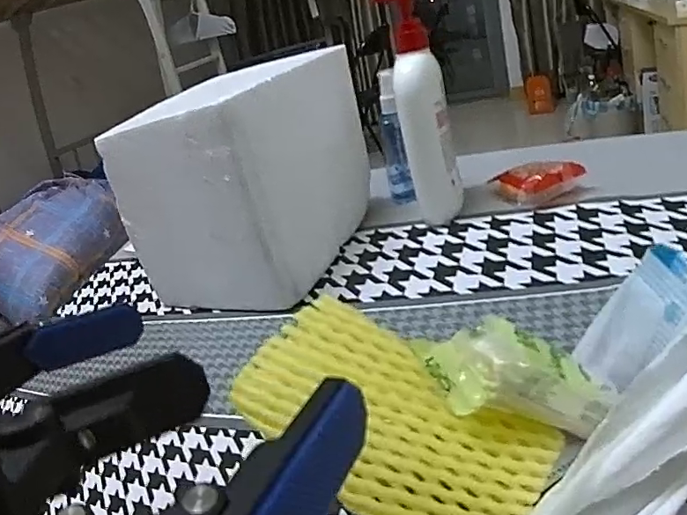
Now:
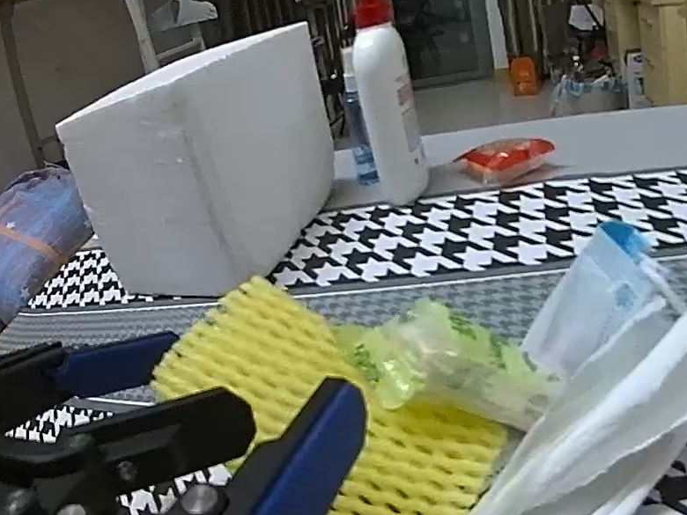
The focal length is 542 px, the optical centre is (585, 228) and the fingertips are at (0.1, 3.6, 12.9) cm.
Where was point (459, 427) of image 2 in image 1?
[522, 432]
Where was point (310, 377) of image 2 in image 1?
[383, 387]
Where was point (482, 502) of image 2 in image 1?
[544, 500]
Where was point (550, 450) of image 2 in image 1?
[609, 450]
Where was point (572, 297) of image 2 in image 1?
[621, 314]
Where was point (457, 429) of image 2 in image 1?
[521, 434]
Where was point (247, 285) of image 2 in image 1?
[317, 301]
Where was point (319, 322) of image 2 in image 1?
[388, 336]
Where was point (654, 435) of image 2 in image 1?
out of view
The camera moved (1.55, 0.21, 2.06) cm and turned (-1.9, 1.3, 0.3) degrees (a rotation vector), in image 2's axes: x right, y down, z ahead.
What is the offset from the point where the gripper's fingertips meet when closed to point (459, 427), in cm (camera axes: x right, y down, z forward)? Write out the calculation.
Match in image 1: (522, 432)
Lens distortion: too large to triangulate
Depth ≈ 17.2 cm
Right of the camera ≈ -4.3 cm
Down from the camera ≈ 6.8 cm
From the fingertips = (right, down, depth) - fingertips = (-4.3, 6.8, 17.2) - (0.1, 3.6, 12.9) = (-4.4, 3.2, 4.3) cm
Between the fingers? no
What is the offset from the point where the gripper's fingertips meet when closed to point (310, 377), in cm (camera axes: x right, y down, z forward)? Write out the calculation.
Match in image 1: (383, 387)
Lens distortion: too large to triangulate
Depth ≈ 15.8 cm
Right of the camera ≈ -9.1 cm
Down from the camera ≈ 4.9 cm
From the fingertips = (right, down, depth) - fingertips = (-9.1, 4.9, 15.8) - (0.1, 3.6, 12.9) = (-9.2, 1.3, 2.9) cm
Between the fingers? no
